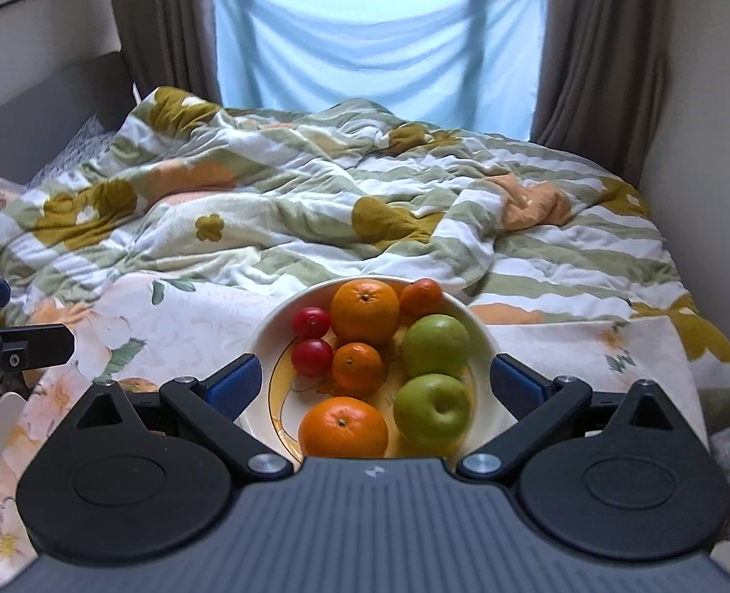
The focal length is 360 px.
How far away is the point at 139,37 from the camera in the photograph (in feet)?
3.293

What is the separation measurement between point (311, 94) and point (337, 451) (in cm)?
146.2

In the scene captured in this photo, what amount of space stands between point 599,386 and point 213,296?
1.268 feet

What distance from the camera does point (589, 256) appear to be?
2.190 feet

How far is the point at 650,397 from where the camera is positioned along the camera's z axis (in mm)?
68

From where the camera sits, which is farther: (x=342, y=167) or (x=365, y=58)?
(x=365, y=58)

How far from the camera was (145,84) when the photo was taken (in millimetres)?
1170

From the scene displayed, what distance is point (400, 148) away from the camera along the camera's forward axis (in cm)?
98.7

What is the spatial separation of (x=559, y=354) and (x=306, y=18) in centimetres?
143.2

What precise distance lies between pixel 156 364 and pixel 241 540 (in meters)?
0.311

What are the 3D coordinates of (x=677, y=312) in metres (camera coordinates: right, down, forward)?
(0.525, 0.038, 0.448)

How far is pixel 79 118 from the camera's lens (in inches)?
37.19

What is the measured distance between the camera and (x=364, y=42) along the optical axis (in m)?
1.140

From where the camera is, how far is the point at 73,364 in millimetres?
284

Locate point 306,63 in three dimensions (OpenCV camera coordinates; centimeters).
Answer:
(-23.8, -92.6, 123.3)

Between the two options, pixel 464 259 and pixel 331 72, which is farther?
pixel 331 72

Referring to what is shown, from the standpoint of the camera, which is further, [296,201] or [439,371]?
[296,201]

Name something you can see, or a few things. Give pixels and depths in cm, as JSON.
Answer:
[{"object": "white bowl", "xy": [483, 340], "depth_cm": 27.6}, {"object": "small orange", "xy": [358, 368], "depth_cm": 26.0}]
